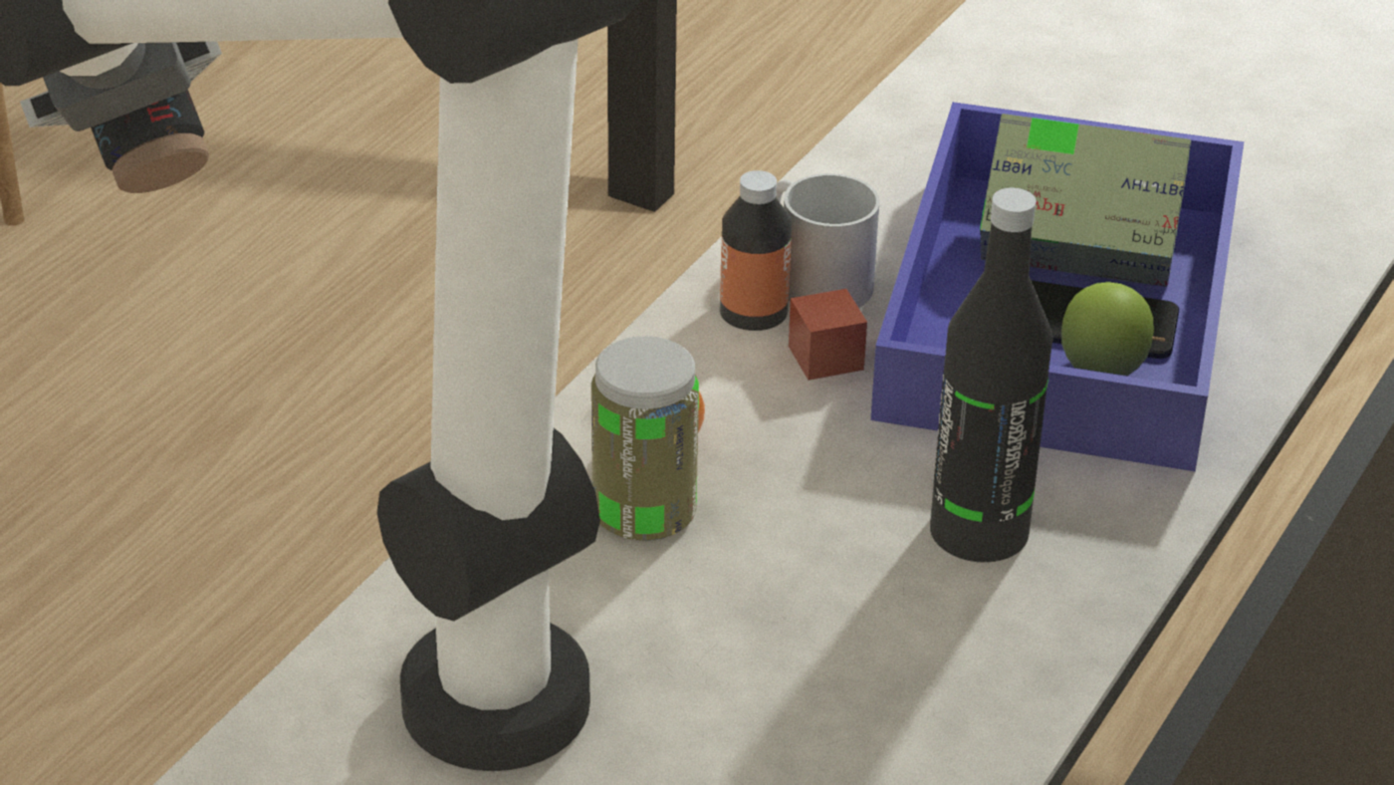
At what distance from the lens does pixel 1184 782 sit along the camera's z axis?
131.4 centimetres

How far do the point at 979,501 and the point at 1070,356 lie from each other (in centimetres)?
23.8

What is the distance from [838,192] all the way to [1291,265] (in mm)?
406

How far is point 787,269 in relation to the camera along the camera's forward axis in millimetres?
2222

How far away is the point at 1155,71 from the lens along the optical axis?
2.59 metres

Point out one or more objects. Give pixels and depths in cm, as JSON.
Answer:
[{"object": "mug", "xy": [831, 234], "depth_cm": 221.2}, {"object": "box", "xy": [1093, 196], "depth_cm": 226.6}]

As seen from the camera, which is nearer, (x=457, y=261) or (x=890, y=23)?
(x=457, y=261)

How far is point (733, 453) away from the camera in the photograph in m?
2.11

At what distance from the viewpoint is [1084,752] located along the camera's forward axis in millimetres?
2990

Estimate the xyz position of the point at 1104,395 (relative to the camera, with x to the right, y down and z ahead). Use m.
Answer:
(0.317, 0.003, 2.078)

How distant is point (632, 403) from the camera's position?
194.1 cm

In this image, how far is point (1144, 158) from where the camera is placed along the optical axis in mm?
2274

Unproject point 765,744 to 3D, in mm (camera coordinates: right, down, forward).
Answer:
(47, 244, 1854)

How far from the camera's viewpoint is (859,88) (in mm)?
4125

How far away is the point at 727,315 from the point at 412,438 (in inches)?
48.93

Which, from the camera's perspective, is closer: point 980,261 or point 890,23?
point 980,261

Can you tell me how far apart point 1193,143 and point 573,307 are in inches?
56.64

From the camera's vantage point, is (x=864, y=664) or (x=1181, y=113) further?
(x=1181, y=113)
